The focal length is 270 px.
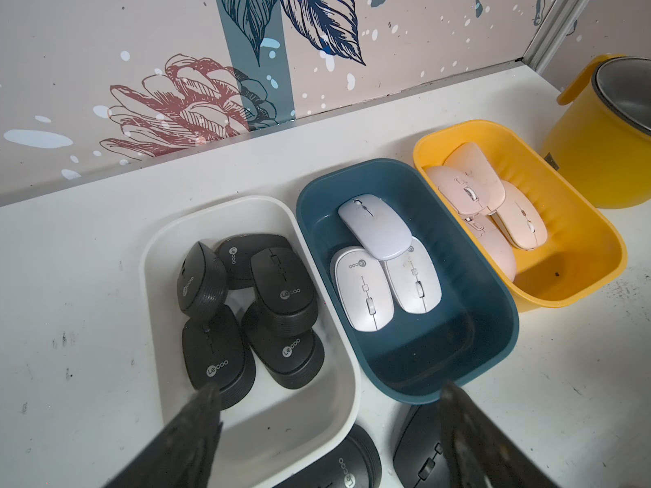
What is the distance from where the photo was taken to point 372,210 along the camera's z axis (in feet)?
1.114

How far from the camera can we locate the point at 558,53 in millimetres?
586

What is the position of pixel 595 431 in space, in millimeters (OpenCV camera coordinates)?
(272, 177, 277)

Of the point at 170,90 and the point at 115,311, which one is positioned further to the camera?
the point at 170,90

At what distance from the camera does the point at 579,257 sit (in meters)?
0.344

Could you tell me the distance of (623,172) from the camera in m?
0.347

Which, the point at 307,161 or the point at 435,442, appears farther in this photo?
the point at 307,161

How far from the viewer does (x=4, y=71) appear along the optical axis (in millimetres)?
316

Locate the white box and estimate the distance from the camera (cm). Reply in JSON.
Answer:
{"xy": [290, 418], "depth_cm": 27.1}

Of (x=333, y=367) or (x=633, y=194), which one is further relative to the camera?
(x=633, y=194)

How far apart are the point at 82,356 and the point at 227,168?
27.9 cm

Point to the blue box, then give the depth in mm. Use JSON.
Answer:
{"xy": [488, 337], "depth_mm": 285}

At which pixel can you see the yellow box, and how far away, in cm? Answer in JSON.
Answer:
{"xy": [582, 261], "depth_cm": 34.0}

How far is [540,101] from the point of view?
0.523m

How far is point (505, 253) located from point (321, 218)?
231 millimetres

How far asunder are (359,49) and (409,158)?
0.200 meters

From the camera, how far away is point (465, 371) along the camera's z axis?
0.247 meters

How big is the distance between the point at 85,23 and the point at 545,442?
2.138 feet

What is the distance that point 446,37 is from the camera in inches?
20.22

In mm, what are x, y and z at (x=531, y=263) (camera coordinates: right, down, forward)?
(272, 24, 359)
